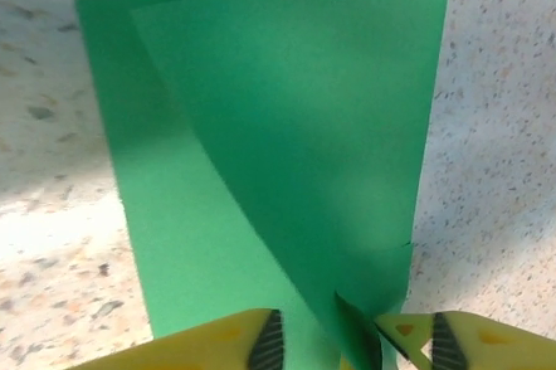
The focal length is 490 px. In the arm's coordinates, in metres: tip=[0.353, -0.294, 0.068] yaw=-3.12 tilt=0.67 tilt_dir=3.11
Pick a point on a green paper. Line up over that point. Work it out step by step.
Green paper: pixel (266, 105)
Where the gripper would land: (232, 203)
Error right in the image ≈ 0.013 m
Error up in the image ≈ 0.025 m
Image right, in the arm's axes = (cos(yaw), sin(yaw)) = (cos(-3.12), sin(-3.12)) = (-1.000, -0.022)
Image up, in the arm's axes = (-sin(yaw), cos(yaw)) = (0.022, -1.000)
Move = error right × image right + error up × image up = 0.013 × (-1.000, -0.022) + 0.025 × (0.022, -1.000) = (-0.012, -0.025) m
Target = tip + move = (0.353, -0.294) + (-0.012, -0.025) = (0.341, -0.319) m
Distance to move = √((-0.012)² + (-0.025)²) = 0.028 m
Lined up before the move (within 0.02 m)? 0.028 ≥ 0.02, so no
